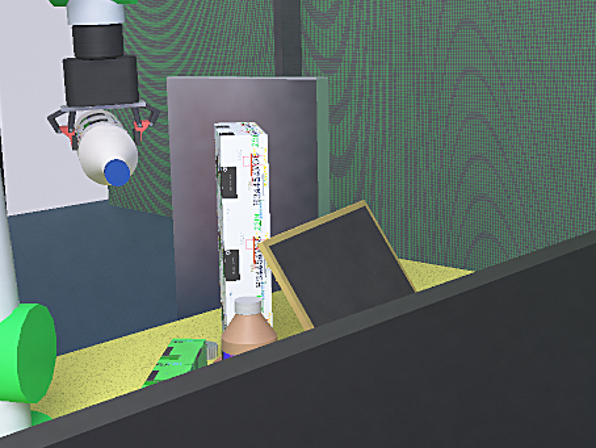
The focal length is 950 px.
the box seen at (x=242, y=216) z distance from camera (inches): 45.5
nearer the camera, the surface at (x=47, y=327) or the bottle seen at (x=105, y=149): surface at (x=47, y=327)
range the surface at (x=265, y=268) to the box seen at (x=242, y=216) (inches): 2.9
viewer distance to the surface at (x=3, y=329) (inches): 34.3
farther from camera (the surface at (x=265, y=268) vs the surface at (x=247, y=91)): surface at (x=247, y=91)
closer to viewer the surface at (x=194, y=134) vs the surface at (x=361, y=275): surface at (x=361, y=275)
